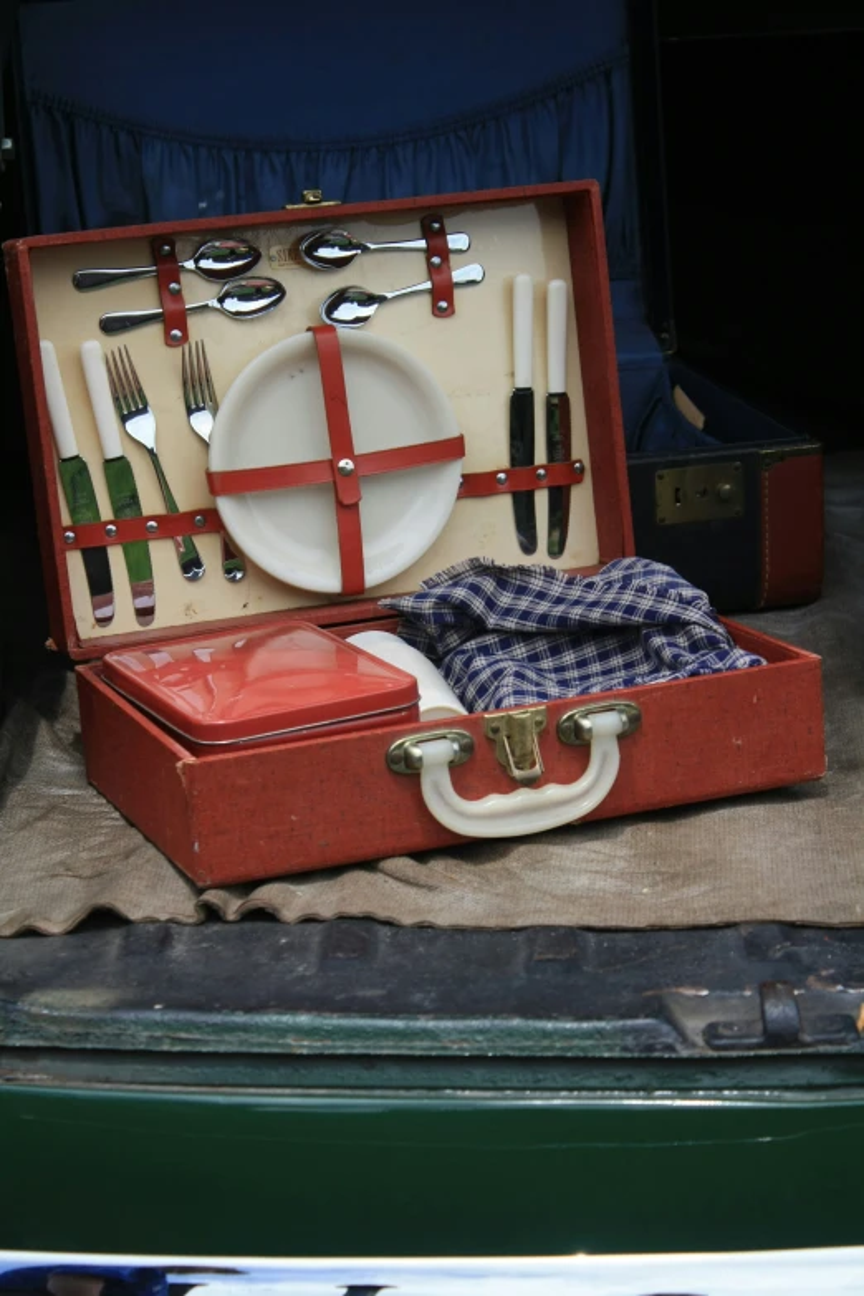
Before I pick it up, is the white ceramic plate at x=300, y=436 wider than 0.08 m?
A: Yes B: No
A
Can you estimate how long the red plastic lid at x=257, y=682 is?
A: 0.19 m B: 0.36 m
A
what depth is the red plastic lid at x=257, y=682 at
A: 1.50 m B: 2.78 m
A
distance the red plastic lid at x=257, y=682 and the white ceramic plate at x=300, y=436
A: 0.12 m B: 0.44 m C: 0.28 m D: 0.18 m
C
